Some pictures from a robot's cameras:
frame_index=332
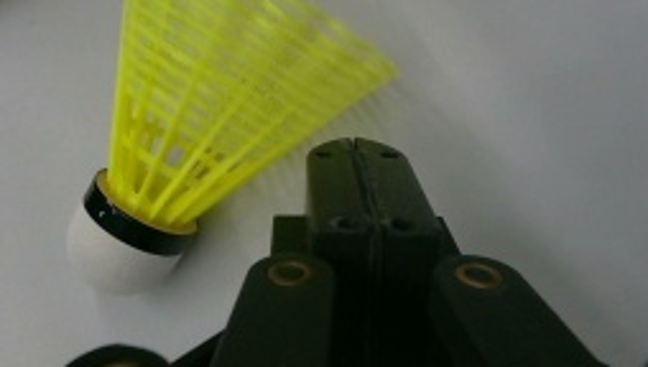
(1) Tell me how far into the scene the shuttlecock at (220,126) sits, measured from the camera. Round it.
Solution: Approximately 13 cm
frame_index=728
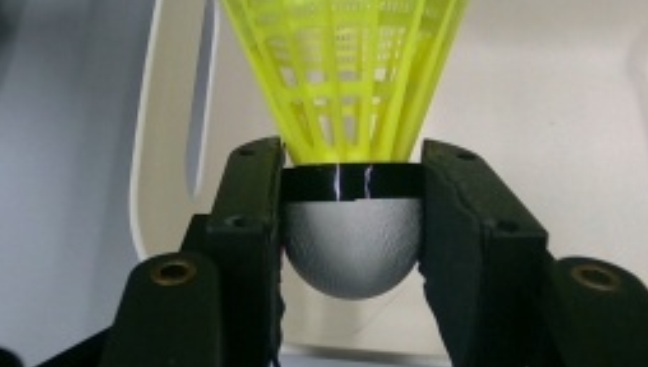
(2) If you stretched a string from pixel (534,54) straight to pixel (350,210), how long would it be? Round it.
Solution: Approximately 25 cm
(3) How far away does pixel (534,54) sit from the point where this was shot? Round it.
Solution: Approximately 31 cm
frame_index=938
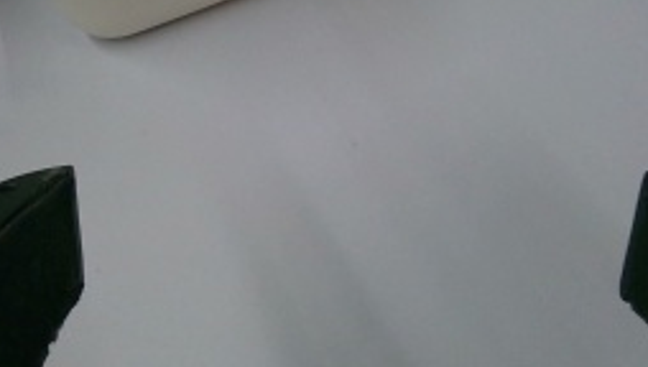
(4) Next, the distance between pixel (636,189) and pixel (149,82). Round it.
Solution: Approximately 24 cm
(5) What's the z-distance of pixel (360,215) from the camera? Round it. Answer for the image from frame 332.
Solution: Approximately 8 cm
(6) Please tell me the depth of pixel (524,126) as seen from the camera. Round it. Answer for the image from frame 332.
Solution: Approximately 13 cm
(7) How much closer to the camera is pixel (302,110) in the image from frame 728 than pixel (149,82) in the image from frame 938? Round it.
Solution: 20 cm
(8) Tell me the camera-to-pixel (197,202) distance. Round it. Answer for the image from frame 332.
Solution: Approximately 14 cm
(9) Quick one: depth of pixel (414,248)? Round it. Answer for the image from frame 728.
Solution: Approximately 9 cm
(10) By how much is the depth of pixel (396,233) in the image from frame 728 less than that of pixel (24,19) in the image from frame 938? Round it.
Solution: 23 cm
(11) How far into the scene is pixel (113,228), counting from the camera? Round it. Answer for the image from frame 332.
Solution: Approximately 13 cm
